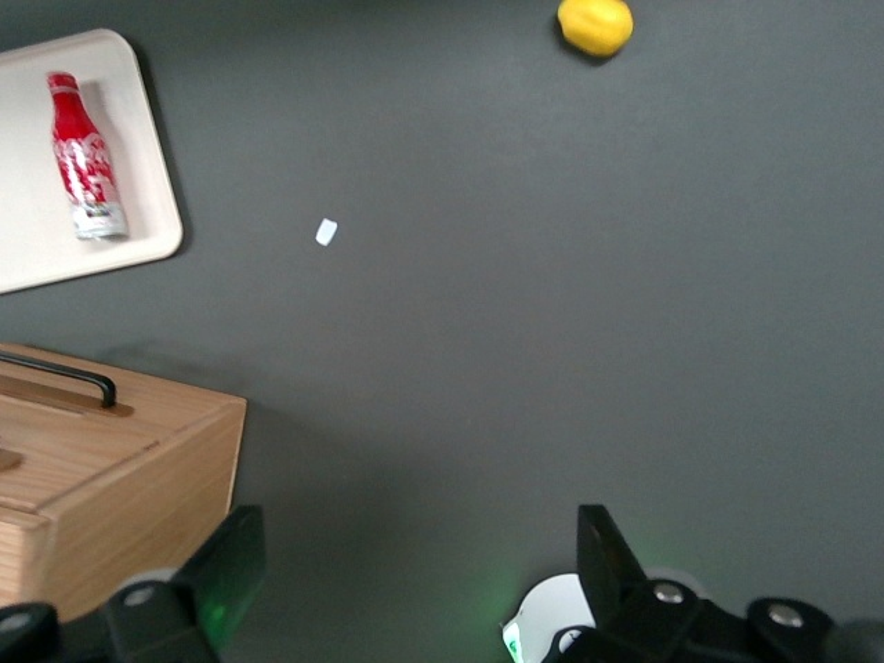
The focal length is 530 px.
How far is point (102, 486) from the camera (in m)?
0.43
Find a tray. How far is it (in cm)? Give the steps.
Position in the image: (55, 250)
Opposite edges: (45, 44), (95, 274)
Size in pixels = sqrt((95 - 45)^2 + (274 - 44)^2) = 235 px
True size ≈ 27.8 cm
Distance = focal length * true size / size in pixels = 530 * 27.8 / 235 = 62.7 cm
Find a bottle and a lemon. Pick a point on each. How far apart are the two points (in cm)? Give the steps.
Bottle: pixel (84, 155), depth ≈ 60.8 cm
Lemon: pixel (596, 24), depth ≈ 55.3 cm
Difference across the image ≈ 58.6 cm
Depth difference = 60.8 - 55.3 = 5.5 cm
Straight-line distance = sqrt(difference across the image^2 + depth difference^2) = sqrt(58.6^2 + 5.5^2) = 58.9 cm
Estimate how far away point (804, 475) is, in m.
0.66
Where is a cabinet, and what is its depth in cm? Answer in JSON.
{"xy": [97, 470], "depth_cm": 44.1}
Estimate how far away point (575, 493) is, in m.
0.67
